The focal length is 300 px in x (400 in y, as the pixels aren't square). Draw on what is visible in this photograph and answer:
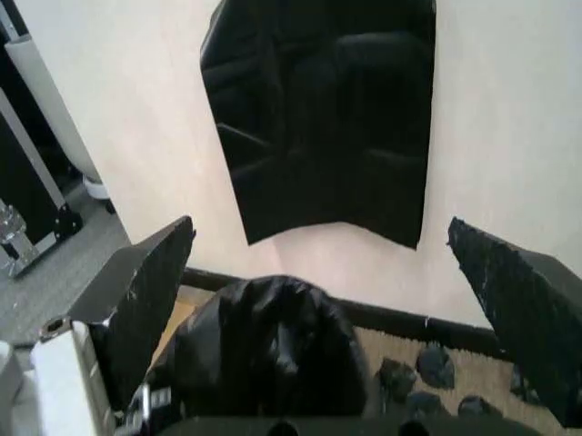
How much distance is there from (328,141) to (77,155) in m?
1.01

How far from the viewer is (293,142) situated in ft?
1.46

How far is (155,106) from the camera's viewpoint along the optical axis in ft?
1.87

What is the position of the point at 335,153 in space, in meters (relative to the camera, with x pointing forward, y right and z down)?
(0.433, 0.071, -0.073)

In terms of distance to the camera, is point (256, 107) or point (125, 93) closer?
point (256, 107)

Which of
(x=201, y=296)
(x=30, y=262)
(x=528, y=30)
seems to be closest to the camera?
(x=528, y=30)

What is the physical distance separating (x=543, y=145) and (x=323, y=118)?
27.4 cm

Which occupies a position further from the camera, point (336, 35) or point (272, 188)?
point (272, 188)

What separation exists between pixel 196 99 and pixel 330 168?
26.0 centimetres

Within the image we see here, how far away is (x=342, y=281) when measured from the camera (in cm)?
60.5

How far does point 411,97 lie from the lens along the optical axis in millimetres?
357

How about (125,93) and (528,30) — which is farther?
(125,93)

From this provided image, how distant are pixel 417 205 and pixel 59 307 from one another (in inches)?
39.08

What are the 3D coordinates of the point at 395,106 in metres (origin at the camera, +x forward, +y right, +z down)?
(0.370, 0.137, -0.107)

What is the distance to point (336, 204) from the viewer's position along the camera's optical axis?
0.49 m

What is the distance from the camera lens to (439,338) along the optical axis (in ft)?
1.85

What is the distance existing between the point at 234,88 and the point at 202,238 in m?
0.36

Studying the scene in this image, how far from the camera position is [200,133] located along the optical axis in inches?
21.93

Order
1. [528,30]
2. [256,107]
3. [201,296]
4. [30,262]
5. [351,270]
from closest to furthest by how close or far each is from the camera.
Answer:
[528,30] → [256,107] → [351,270] → [201,296] → [30,262]

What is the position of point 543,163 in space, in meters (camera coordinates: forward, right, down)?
(0.366, 0.325, -0.053)

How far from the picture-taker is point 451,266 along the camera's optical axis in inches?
19.20

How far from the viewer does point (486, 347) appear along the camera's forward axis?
52.9 centimetres

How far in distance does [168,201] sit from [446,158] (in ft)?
1.88
